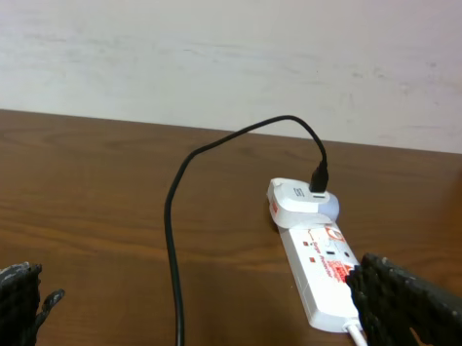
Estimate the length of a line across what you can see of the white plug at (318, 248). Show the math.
Actual size: about 15.9 cm
Edges: (295, 180), (347, 330)
Size in the image = sqrt((347 - 295)^2 + (330 - 180)^2) = 159 px
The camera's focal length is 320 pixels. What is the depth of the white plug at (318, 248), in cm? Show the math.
Distance from the camera = focal length * actual size / size in the image = 320 * 15.9 / 159 = 32.0 cm
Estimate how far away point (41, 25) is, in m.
0.54
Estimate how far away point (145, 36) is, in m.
0.54
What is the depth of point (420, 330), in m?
0.07
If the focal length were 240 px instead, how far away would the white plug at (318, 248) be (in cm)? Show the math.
Distance from the camera = focal length * actual size / size in the image = 240 * 15.9 / 159 = 24.0 cm
